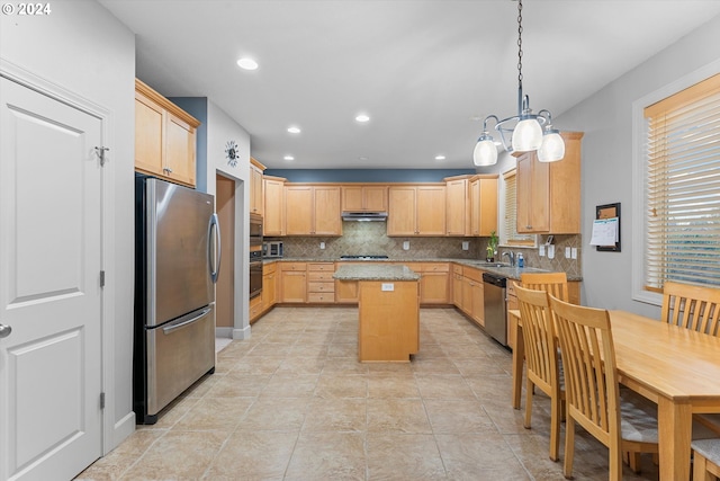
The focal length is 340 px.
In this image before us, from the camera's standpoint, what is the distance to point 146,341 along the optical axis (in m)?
2.40

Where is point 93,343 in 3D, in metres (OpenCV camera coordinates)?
(-1.58, 0.61, 2.03)

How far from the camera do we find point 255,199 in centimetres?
514

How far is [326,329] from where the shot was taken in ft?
16.5

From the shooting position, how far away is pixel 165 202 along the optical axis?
2.50 m

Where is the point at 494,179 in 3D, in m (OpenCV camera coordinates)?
(2.40, -1.08, 6.09)

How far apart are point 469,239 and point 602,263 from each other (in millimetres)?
3797

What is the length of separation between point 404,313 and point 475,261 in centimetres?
294

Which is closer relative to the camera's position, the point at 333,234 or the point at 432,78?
the point at 432,78

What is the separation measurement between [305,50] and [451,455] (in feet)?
9.74

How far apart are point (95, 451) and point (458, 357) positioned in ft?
10.6

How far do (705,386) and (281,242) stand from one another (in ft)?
21.0

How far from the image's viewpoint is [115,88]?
2.20 m

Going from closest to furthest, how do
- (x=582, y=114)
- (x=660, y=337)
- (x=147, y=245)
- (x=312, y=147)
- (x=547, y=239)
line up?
(x=660, y=337), (x=147, y=245), (x=582, y=114), (x=547, y=239), (x=312, y=147)

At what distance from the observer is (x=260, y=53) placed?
2654 mm

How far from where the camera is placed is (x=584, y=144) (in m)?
3.55

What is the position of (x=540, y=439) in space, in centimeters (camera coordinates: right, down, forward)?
(119, 131, 224)

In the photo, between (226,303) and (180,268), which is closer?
(180,268)

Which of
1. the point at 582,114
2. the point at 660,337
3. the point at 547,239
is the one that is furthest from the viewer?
the point at 547,239

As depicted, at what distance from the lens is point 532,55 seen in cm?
268

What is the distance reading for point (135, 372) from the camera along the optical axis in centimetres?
242

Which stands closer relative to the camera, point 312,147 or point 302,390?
point 302,390

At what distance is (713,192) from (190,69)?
4.02 metres
